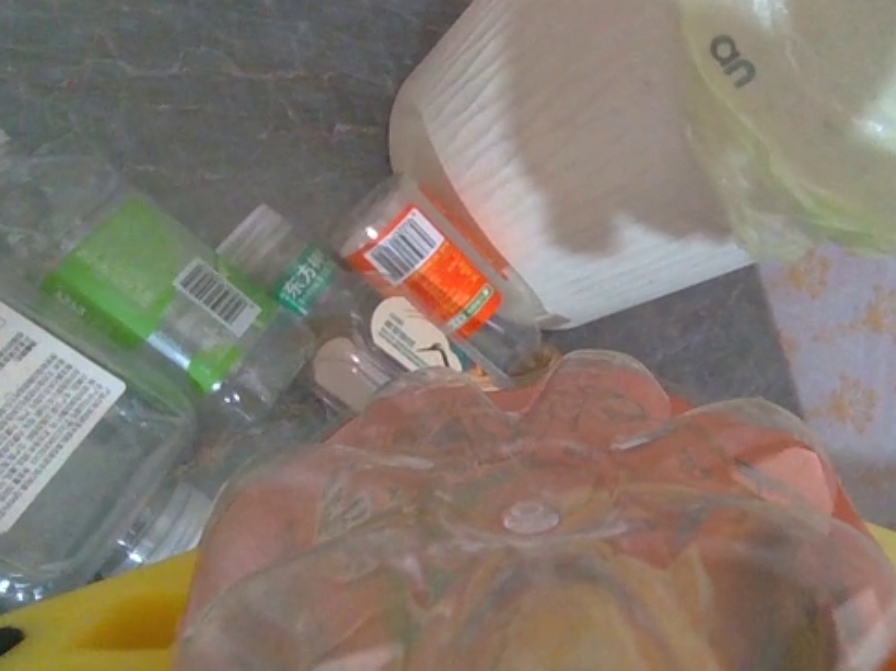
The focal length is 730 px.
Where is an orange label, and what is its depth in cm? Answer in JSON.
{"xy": [414, 258], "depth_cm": 38.0}
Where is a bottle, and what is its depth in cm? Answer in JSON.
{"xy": [91, 240], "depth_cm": 27.2}
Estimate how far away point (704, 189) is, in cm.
34.3
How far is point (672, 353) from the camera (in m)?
0.600
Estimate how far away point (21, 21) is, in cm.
34.1
